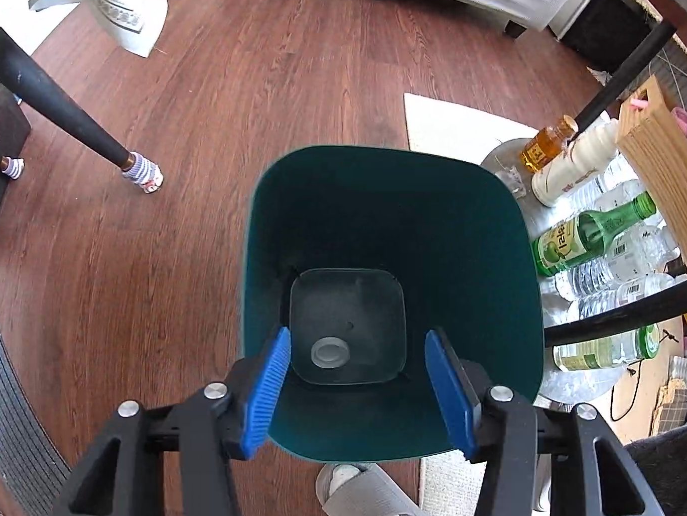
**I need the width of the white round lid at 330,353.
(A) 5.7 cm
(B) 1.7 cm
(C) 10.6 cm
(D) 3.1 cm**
(A) 5.7 cm

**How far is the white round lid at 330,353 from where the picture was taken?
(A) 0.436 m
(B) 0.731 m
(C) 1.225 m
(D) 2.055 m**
(A) 0.436 m

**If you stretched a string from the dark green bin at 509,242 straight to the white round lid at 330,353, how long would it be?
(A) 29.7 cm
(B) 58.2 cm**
(A) 29.7 cm

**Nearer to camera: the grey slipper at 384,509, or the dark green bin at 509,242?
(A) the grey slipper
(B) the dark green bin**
(B) the dark green bin

